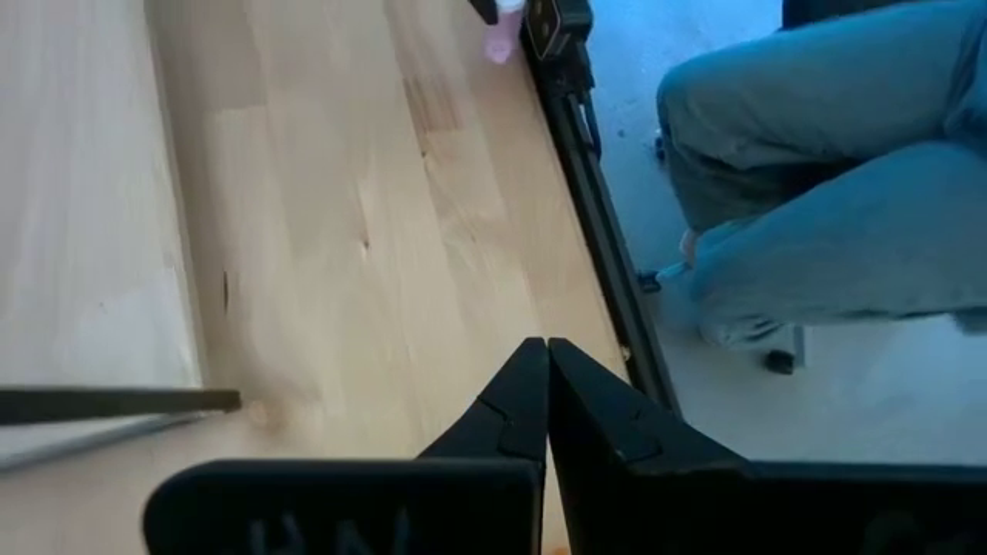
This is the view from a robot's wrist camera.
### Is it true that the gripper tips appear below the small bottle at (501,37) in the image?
Yes.

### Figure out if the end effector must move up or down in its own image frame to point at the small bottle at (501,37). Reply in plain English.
To face the small bottle at (501,37) head-on, the arm should shift in its camera frame up.

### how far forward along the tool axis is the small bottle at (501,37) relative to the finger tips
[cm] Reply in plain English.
The fingertips would draw even with the small bottle at (501,37) after a forward move of 28.6 centimeters.

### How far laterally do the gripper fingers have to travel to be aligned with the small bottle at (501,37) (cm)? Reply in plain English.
Measured sideways from the fingers, the position of the small bottle at (501,37) is 0.8 centimeters to the left.

